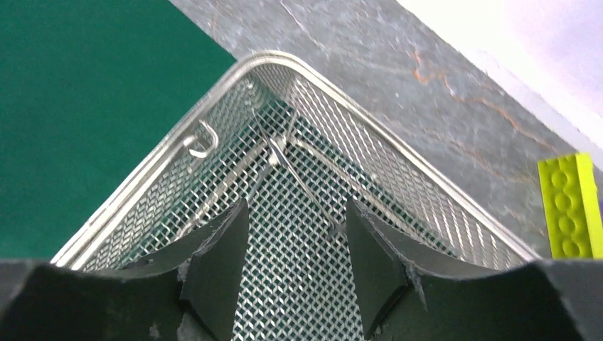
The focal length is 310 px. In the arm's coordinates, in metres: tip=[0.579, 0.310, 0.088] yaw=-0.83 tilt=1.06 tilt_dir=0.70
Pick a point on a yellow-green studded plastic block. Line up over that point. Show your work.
Yellow-green studded plastic block: at (568, 186)
Going straight down, the gripper lands at: (290, 211)
Gap right in the picture: about 0.190 m
Gap up in the picture: about 0.016 m
Picture right, in the arm's axes = (cos(yaw), sin(yaw)) = (cos(-0.83), sin(-0.83)) = (0.675, -0.738)
Picture up, in the arm's axes = (-sin(yaw), cos(yaw)) = (0.738, 0.675)
Move = gap right * picture right + gap up * picture up = 0.190 * (0.675, -0.738) + 0.016 * (0.738, 0.675) = (0.140, -0.129) m
Target = tip + move = (0.579, 0.310) + (0.140, -0.129) = (0.719, 0.181) m
Length of the move = sqrt(0.140^2 + (-0.129)^2) = 0.190 m
Lined up before moving (within 0.02 m)? 0.190 >= 0.02, so no
